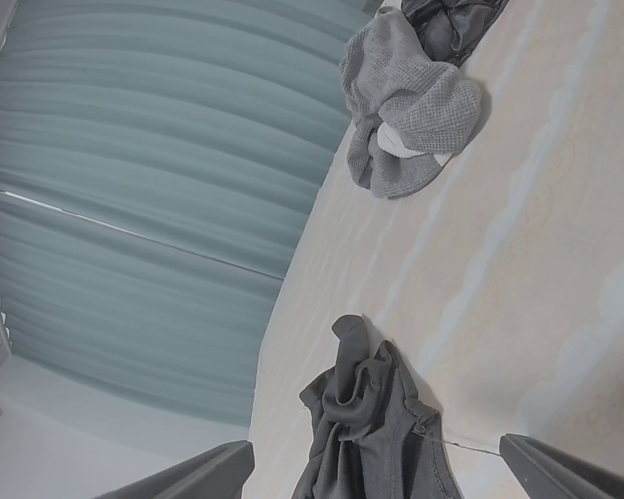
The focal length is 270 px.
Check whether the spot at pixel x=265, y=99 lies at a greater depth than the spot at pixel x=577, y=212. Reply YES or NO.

YES

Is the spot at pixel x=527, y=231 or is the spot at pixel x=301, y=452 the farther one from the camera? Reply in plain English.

In this photo, of the spot at pixel x=527, y=231 and the spot at pixel x=301, y=452, the more distant one is the spot at pixel x=301, y=452.

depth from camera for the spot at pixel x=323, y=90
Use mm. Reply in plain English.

The spot at pixel x=323, y=90 sits 1304 mm from the camera.

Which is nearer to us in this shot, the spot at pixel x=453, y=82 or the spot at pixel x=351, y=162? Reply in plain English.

Of the spot at pixel x=453, y=82 and the spot at pixel x=351, y=162, the shallower in depth is the spot at pixel x=453, y=82.

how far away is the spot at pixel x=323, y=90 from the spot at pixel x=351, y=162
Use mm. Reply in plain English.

The vector from the spot at pixel x=351, y=162 to the spot at pixel x=323, y=90 has a length of 1148 mm.

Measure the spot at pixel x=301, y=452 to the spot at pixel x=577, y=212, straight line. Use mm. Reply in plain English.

The actual distance between the spot at pixel x=301, y=452 and the spot at pixel x=577, y=212 is close to 390 mm.

